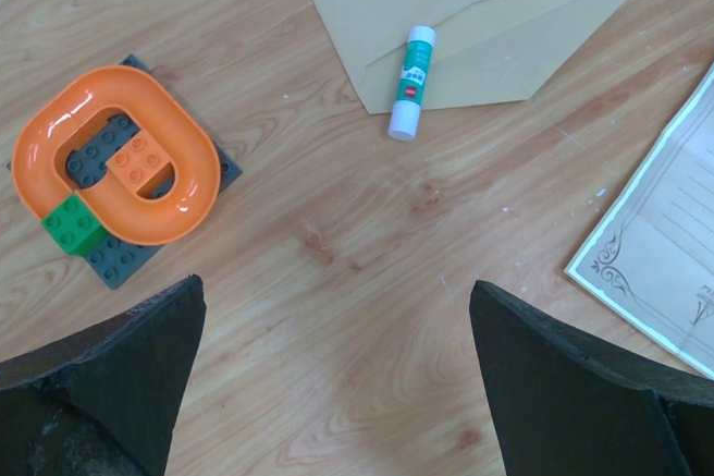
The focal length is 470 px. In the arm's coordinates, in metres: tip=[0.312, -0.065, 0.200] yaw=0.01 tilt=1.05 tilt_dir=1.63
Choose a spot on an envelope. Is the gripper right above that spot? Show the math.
Envelope: pixel (513, 19)
Going straight down, the gripper lands at: (357, 301)
Gap right in the picture ≈ 0.118 m
Gap up in the picture ≈ 0.213 m
Picture right, in the arm's axes = (cos(yaw), sin(yaw)) = (cos(0.01), sin(0.01)) = (1.000, 0.010)
Picture up, in the arm's axes = (-sin(yaw), cos(yaw)) = (-0.010, 1.000)
Move = gap right × picture right + gap up × picture up = 0.118 × (1.000, 0.010) + 0.213 × (-0.010, 1.000) = (0.116, 0.214) m
Target = tip + move = (0.312, -0.065) + (0.116, 0.214) = (0.428, 0.149) m
Length of the move = √(0.116² + 0.214²) = 0.243 m
Lined up (within 0.02 m)? 0.243 ≥ 0.02, so no
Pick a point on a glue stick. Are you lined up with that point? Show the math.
Glue stick: pixel (407, 110)
Going straight down, the gripper lands at: (357, 301)
Gap right in the picture ≈ 0.035 m
Gap up in the picture ≈ 0.133 m
Picture right, in the arm's axes = (cos(yaw), sin(yaw)) = (cos(0.01), sin(0.01)) = (1.000, 0.010)
Picture up, in the arm's axes = (-sin(yaw), cos(yaw)) = (-0.010, 1.000)
Move = gap right × picture right + gap up × picture up = 0.035 × (1.000, 0.010) + 0.133 × (-0.010, 1.000) = (0.034, 0.133) m
Target = tip + move = (0.312, -0.065) + (0.034, 0.133) = (0.346, 0.068) m
Length of the move = √(0.034² + 0.133²) = 0.137 m
Lined up (within 0.02 m)? 0.137 ≥ 0.02, so no
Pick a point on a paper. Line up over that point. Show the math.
Paper: pixel (682, 260)
Going straight down, the gripper lands at: (357, 301)
Gap right in the picture ≈ 0.231 m
Gap up in the picture ≈ 0.031 m
Picture right, in the arm's axes = (cos(yaw), sin(yaw)) = (cos(0.01), sin(0.01)) = (1.000, 0.010)
Picture up, in the arm's axes = (-sin(yaw), cos(yaw)) = (-0.010, 1.000)
Move = gap right × picture right + gap up × picture up = 0.231 × (1.000, 0.010) + 0.031 × (-0.010, 1.000) = (0.231, 0.033) m
Target = tip + move = (0.312, -0.065) + (0.231, 0.033) = (0.543, -0.032) m
Length of the move = √(0.231² + 0.033²) = 0.233 m
Lined up before moving (within 0.02 m)? 0.233 ≥ 0.02, so no
